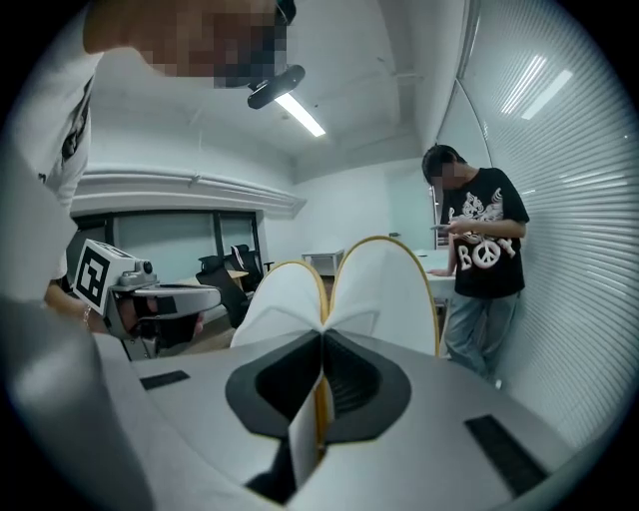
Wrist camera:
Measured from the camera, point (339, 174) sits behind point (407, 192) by 0.6 m.
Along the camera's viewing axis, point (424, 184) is 2.3 m out.
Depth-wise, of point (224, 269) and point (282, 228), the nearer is point (224, 269).
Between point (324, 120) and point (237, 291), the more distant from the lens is point (324, 120).
